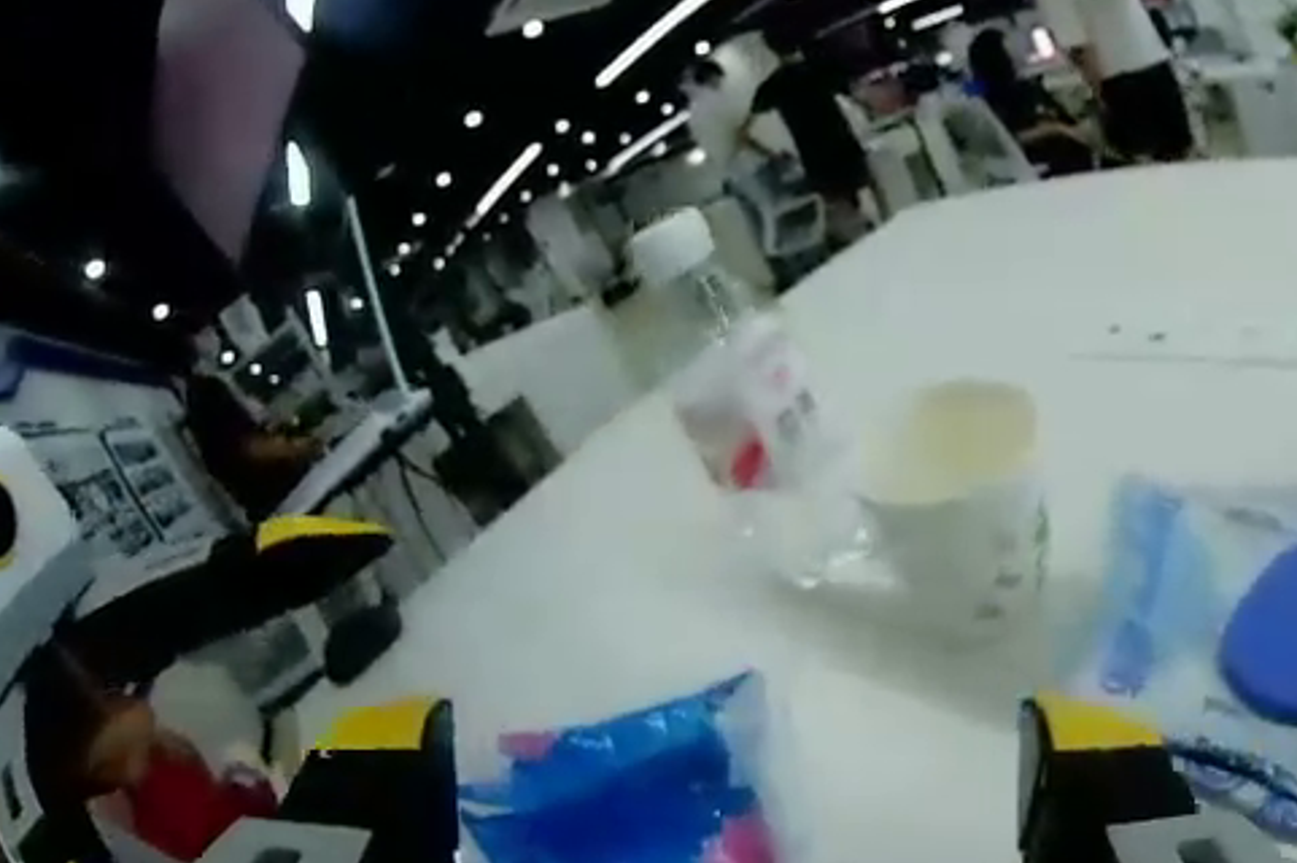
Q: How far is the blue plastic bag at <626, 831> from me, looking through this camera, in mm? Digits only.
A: 163
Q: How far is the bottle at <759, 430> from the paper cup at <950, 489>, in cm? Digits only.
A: 8.4
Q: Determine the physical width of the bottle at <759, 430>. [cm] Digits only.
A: 5.4
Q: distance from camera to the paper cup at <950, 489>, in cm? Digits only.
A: 15.7
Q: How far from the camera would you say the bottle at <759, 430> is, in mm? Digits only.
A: 219
